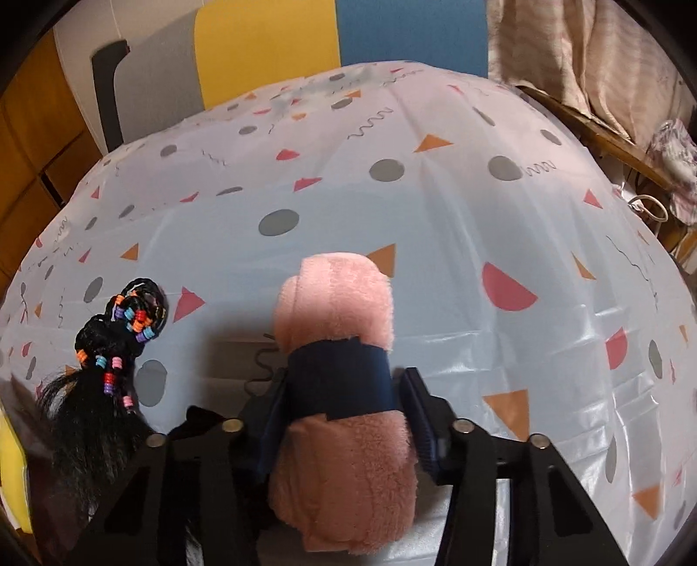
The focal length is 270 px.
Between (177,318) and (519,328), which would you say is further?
(177,318)

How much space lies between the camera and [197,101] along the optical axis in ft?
1.60

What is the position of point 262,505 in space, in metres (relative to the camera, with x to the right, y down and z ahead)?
(-0.036, 0.085, 0.085)

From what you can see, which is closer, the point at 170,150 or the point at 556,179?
the point at 556,179

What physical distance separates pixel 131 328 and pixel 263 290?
0.09 metres

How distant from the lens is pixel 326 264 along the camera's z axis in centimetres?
11.6

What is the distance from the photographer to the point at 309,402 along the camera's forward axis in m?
0.09

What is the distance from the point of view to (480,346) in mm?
125

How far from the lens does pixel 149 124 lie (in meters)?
0.51

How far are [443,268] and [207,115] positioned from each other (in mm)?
674

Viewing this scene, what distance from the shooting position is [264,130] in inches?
12.66

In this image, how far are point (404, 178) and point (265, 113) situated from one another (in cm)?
35.4

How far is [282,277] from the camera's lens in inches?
6.21

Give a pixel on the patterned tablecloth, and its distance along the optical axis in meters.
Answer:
(479,209), 0.157 meters

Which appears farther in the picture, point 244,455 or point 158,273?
point 158,273

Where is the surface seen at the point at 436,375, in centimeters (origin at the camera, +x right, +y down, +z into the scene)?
(4.3, 3.4, 12.2)

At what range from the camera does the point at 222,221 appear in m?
0.19

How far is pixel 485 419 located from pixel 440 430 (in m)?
0.05
